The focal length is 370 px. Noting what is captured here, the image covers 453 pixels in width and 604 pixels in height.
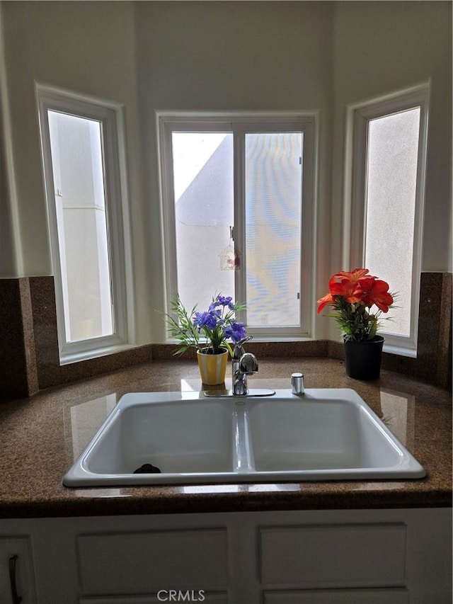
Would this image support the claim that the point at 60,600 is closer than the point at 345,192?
Yes

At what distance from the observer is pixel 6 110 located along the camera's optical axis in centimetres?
138

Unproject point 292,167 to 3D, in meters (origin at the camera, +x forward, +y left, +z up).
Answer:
(1.87, -0.33, 0.67)

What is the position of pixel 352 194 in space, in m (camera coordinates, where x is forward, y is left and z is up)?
(1.80, -0.61, 0.52)

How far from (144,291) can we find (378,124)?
1.36 m

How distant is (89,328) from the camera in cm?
177

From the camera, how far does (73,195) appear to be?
1.67m

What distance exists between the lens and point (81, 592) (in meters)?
0.88

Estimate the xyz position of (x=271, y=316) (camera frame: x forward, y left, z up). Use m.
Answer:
(1.96, -0.24, -0.08)

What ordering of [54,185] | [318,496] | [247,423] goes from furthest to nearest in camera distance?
[54,185] → [247,423] → [318,496]

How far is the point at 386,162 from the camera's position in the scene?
1.69 meters

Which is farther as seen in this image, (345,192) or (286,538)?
(345,192)

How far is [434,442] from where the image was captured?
1.05m

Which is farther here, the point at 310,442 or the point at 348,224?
the point at 348,224

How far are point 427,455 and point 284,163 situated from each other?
4.68ft

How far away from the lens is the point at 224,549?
0.87 meters

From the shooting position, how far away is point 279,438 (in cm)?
135

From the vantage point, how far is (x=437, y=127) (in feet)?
4.75

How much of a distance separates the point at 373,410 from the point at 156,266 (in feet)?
3.88

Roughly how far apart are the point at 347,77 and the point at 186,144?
812 millimetres

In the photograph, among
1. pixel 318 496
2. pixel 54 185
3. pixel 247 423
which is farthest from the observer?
pixel 54 185

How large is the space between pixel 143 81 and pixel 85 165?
1.59 ft

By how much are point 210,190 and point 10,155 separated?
879 millimetres
